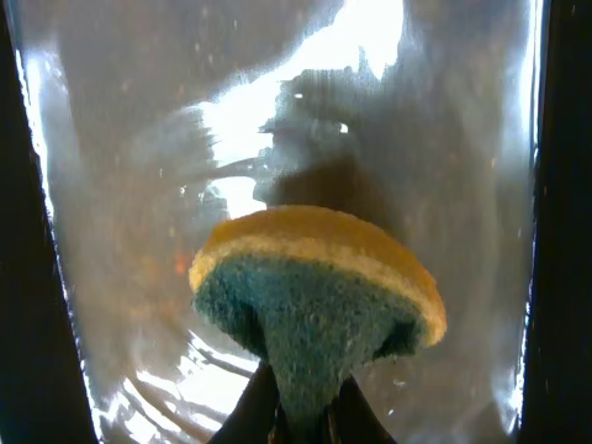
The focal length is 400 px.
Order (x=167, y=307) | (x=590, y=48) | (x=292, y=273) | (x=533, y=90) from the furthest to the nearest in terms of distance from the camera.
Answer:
(x=167, y=307), (x=533, y=90), (x=590, y=48), (x=292, y=273)

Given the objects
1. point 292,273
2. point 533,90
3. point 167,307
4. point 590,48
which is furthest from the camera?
point 167,307

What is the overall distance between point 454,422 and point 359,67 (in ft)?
0.468

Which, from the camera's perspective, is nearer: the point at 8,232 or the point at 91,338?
the point at 8,232

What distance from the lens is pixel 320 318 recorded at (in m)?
0.074

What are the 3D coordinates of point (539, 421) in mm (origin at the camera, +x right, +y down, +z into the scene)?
(92, 75, 149)

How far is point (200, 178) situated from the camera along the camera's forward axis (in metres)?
0.142

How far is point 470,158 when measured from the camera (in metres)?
0.136

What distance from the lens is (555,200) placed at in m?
0.128

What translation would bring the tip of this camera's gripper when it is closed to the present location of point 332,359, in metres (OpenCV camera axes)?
(0.006, -0.009, -0.022)

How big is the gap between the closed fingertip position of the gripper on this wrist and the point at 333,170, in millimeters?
70

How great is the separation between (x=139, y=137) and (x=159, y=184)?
17mm

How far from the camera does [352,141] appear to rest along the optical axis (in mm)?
137

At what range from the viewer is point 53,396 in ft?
0.491

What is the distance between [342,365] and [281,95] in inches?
3.65

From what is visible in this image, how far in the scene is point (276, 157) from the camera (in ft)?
0.457

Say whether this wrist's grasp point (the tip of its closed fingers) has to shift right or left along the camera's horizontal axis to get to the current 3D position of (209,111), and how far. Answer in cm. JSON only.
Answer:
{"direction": "left", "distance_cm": 3.1}

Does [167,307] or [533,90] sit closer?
[533,90]

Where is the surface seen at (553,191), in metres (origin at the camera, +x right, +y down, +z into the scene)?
(0.084, -0.010, 0.129)

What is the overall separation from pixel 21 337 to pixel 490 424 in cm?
17.9

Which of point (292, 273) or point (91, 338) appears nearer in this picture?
point (292, 273)

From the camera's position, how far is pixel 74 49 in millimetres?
134

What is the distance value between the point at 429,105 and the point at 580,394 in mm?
105

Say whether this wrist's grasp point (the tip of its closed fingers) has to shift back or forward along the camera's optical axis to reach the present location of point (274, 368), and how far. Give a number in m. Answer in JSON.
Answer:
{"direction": "back", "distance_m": 0.020}

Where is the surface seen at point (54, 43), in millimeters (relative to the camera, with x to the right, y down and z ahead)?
(-81, -60, 134)

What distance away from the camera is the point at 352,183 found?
0.459ft

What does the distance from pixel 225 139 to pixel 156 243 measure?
0.047 meters
